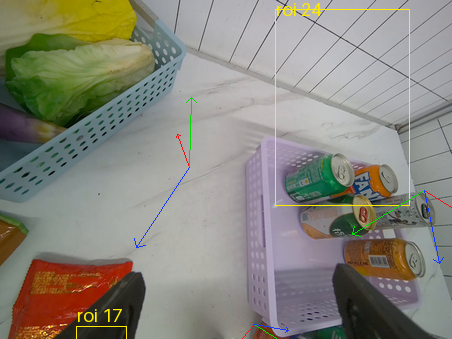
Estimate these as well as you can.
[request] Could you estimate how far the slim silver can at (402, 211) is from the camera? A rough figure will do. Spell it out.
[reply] thirty-three centimetres
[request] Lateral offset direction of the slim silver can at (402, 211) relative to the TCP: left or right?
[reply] right
